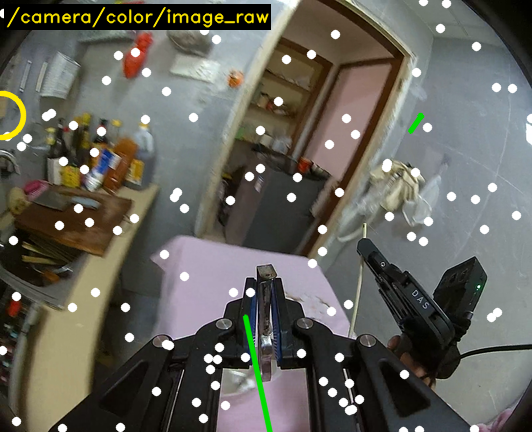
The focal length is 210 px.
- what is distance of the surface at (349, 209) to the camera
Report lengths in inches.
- 40.7 inches
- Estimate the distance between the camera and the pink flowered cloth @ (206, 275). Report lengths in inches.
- 19.1 inches
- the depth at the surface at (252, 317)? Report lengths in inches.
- 3.4 inches
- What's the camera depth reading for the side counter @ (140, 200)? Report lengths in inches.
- 24.8 inches
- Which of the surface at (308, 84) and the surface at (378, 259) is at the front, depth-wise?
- The surface at (378, 259)
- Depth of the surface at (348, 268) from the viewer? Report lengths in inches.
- 44.4 inches
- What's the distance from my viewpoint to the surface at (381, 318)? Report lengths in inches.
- 32.4 inches
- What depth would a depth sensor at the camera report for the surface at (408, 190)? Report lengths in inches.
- 29.8 inches
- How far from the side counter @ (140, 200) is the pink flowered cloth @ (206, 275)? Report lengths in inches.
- 15.7 inches
